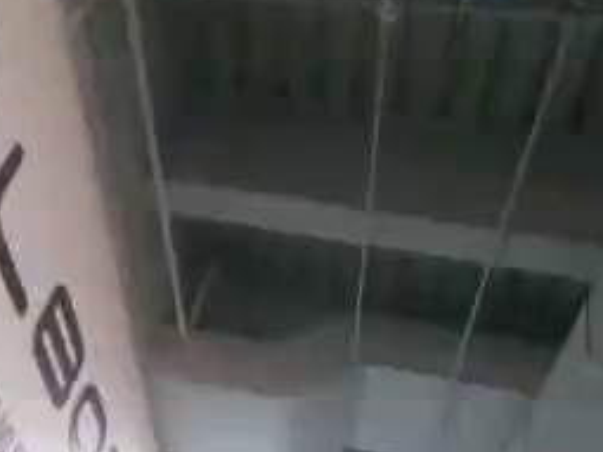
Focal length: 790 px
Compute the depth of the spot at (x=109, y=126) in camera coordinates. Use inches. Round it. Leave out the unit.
149
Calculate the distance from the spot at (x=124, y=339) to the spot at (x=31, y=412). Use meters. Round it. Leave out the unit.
1.19
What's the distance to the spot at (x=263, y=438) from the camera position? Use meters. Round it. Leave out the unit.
5.18
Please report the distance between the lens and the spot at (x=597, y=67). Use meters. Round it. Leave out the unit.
3.57
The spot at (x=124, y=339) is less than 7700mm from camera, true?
Yes
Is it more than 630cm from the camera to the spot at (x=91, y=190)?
No
